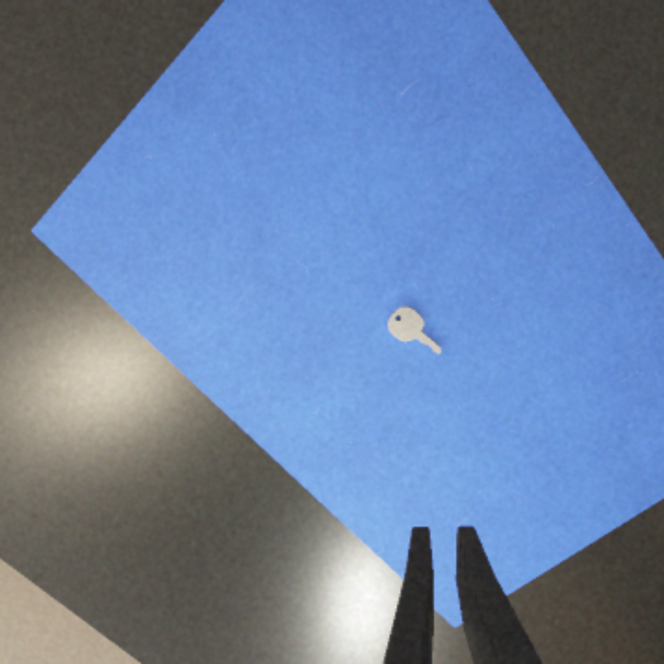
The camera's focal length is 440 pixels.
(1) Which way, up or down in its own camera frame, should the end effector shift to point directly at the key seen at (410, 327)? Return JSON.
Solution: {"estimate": "up"}
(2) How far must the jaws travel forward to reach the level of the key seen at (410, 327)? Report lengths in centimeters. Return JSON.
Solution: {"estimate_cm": 19.4}
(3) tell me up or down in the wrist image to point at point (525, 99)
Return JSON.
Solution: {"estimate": "up"}
